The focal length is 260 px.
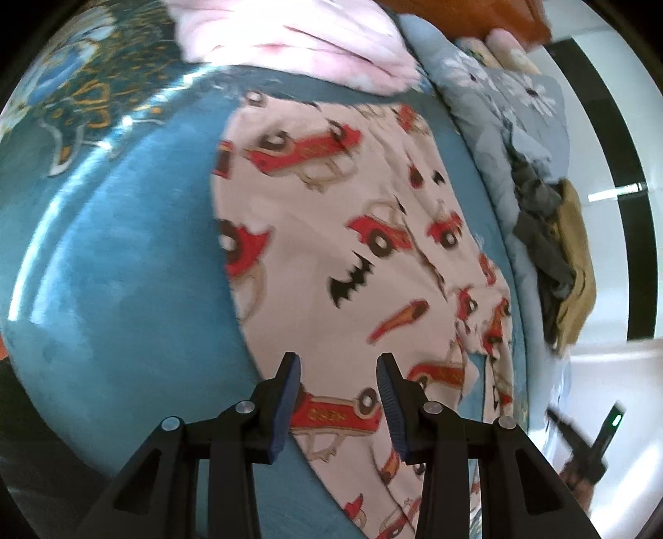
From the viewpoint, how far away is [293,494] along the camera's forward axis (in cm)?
14.1

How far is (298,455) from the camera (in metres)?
0.149

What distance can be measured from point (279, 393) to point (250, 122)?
0.172 m

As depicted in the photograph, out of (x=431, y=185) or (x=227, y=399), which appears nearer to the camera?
(x=227, y=399)

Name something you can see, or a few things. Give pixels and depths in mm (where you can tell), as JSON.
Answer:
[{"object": "blue bedspread", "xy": [124, 269], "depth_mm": 106}, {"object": "grey floral quilt", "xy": [509, 108]}, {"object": "folded pink cloth", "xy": [298, 41]}, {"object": "tan garment", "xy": [576, 265]}, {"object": "dark grey garment", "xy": [538, 232], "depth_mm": 391}]

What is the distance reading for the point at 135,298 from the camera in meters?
0.108

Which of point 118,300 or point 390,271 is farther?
point 390,271

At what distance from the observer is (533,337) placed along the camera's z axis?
1.389 ft

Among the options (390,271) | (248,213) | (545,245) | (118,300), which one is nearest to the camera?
(118,300)

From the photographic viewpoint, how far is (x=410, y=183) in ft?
0.810

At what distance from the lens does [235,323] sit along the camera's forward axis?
0.461 feet

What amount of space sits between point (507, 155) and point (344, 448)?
1.977 feet

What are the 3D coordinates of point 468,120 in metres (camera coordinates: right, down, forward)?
(0.268, -0.325, 0.384)

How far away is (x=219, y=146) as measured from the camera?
0.457 feet

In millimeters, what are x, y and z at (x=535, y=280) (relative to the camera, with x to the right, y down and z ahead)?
(408, -5, 405)

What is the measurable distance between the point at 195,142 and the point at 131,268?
0.091m

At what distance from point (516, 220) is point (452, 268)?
0.289 meters

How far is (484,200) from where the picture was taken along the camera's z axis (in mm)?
417
